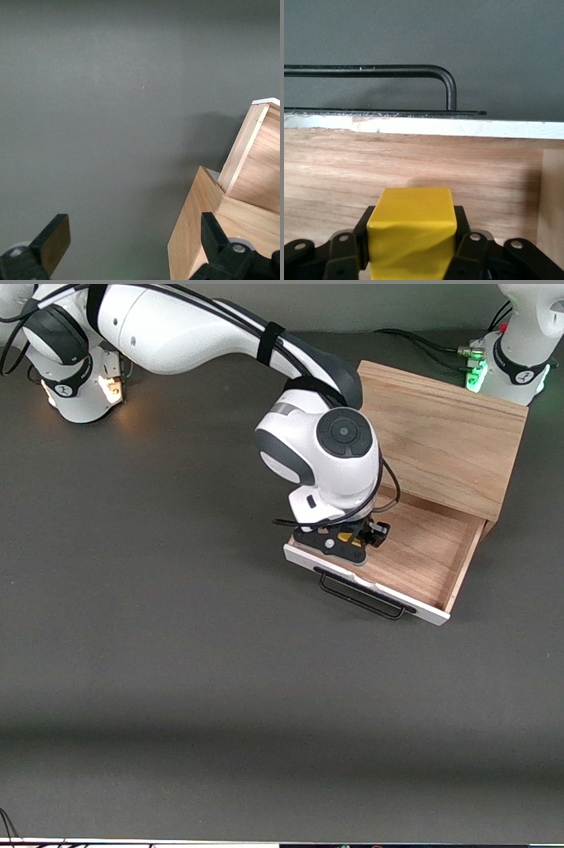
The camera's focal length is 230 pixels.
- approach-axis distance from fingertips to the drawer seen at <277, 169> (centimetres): 32.7
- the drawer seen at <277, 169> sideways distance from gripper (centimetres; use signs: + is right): +28.7
